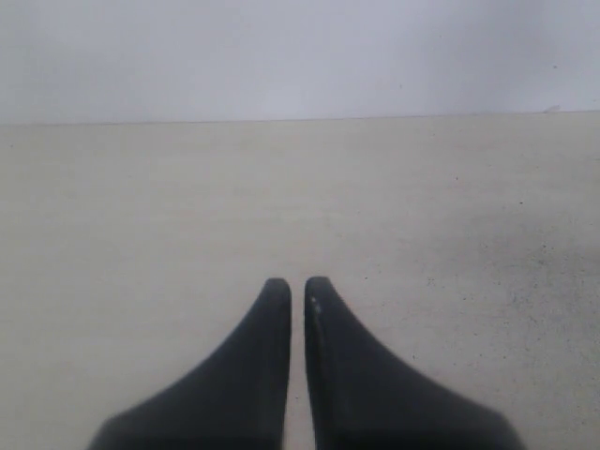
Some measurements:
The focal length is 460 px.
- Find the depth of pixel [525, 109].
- approx. 64.2 cm
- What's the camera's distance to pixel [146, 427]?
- approx. 6.0 cm
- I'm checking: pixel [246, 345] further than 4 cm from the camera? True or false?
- true
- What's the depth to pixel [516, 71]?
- approx. 61.2 cm
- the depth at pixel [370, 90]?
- approx. 64.1 cm
